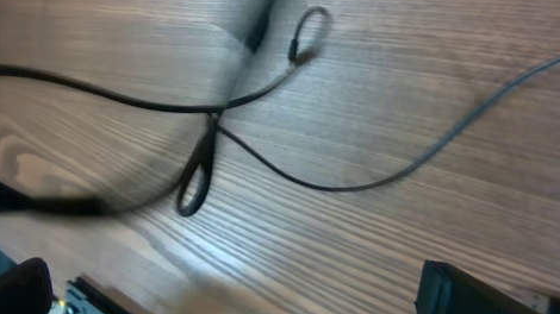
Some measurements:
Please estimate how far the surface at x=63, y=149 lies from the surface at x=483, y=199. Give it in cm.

50.2 centimetres

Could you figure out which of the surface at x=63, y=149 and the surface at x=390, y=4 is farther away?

the surface at x=63, y=149

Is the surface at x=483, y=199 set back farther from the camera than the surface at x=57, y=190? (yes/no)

no

